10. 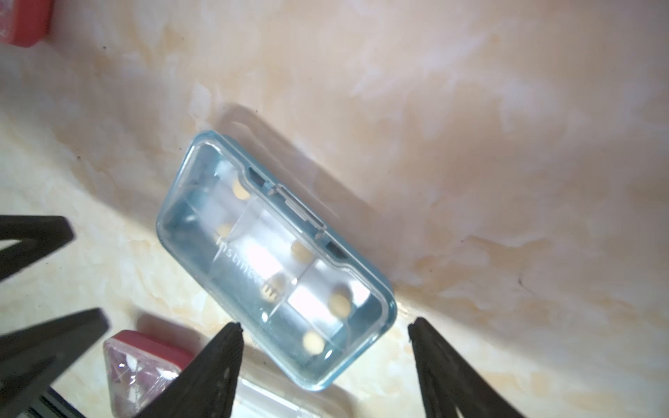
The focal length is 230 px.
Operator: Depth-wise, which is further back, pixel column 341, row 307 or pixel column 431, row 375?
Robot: pixel column 341, row 307
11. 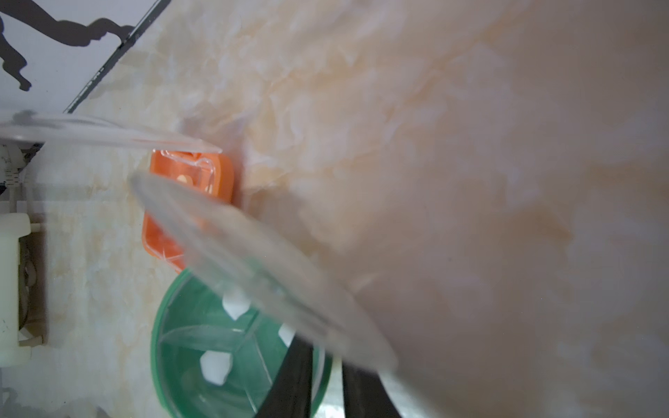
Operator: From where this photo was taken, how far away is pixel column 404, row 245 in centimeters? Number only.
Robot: 9.2
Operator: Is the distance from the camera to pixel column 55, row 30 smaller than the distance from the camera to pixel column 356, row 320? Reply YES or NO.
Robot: NO
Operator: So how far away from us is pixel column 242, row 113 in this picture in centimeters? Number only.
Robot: 13.5
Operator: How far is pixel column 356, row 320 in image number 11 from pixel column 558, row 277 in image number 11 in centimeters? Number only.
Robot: 6.8
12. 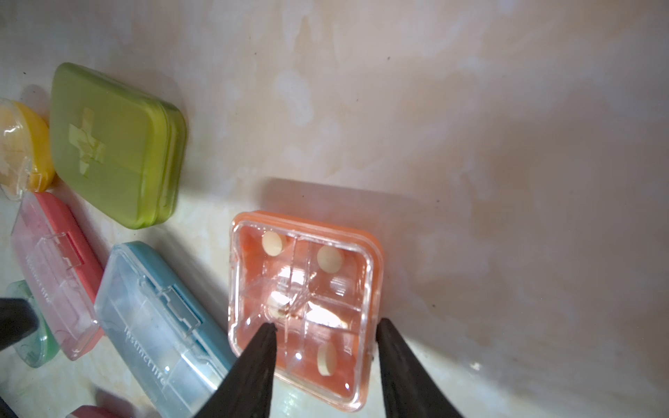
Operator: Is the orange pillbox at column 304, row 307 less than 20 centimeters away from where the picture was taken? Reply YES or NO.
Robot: YES
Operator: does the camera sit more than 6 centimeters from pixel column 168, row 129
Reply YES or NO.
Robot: YES
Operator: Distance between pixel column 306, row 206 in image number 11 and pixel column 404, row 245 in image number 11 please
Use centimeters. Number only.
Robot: 4.8
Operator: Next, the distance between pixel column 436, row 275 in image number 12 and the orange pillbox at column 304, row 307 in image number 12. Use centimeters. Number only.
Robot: 5.7
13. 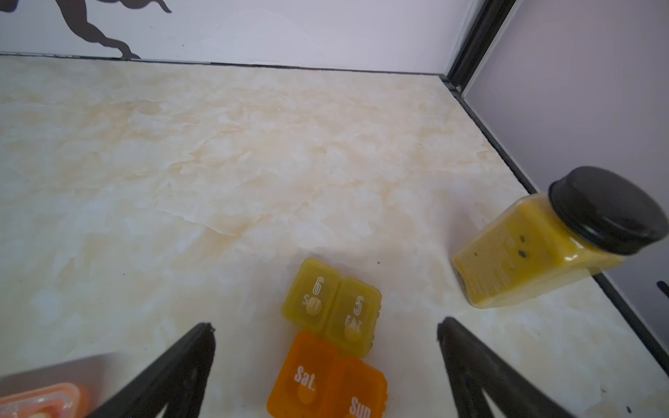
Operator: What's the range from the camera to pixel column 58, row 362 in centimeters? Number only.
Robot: 14.2
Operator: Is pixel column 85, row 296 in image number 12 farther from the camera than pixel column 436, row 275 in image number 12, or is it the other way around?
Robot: pixel column 85, row 296 in image number 12
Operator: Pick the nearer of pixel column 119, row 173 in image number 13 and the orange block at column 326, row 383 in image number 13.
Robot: orange block at column 326, row 383 in image number 13
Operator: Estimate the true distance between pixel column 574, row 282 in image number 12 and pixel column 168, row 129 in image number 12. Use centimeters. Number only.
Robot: 19.2
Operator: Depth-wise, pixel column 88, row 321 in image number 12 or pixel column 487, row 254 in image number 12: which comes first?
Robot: pixel column 487, row 254 in image number 12
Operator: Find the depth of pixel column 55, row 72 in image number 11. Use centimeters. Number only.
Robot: 26.9
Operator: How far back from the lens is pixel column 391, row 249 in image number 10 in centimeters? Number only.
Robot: 11.1
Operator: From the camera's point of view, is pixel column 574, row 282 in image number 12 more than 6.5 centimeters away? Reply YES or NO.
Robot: YES
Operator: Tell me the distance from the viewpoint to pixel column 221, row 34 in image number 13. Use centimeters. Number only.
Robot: 36.3
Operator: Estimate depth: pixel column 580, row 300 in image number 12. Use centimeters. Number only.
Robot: 8.2
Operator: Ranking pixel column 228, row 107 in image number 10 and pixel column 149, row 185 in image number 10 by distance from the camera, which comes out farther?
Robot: pixel column 149, row 185 in image number 10
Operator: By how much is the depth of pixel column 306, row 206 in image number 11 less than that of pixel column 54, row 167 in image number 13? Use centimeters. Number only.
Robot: 10.8
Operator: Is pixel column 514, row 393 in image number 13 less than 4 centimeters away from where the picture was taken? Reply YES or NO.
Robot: NO
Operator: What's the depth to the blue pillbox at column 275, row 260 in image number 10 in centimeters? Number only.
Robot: 13.1
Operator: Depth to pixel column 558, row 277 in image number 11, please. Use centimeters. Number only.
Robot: 7.0
